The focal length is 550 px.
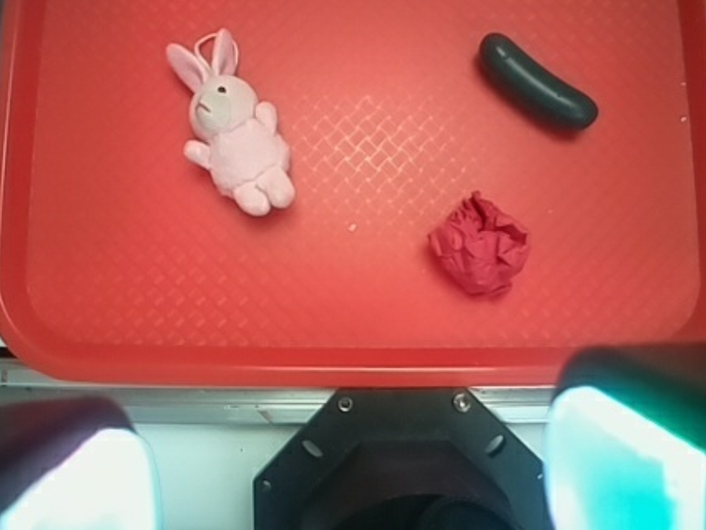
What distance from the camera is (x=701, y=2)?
29.8 centimetres

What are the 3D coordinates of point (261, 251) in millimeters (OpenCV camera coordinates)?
(-50, -7, 299)

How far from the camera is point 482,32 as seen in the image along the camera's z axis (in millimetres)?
305

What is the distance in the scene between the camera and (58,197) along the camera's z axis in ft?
0.984

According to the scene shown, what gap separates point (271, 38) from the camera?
0.995 feet

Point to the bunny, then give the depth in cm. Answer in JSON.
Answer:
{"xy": [236, 129], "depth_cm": 27.1}

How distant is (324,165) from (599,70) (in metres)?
0.170

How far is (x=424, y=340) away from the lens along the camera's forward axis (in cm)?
29.8

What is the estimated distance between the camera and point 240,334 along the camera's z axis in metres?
0.298

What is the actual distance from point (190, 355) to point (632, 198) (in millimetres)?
260

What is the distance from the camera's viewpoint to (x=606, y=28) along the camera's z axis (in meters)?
0.306

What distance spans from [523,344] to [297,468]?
136mm

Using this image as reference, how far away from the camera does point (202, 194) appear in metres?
0.300

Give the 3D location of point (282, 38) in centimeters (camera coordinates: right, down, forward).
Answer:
(-4.0, -12.9, 30.3)

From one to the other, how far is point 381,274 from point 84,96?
0.197m
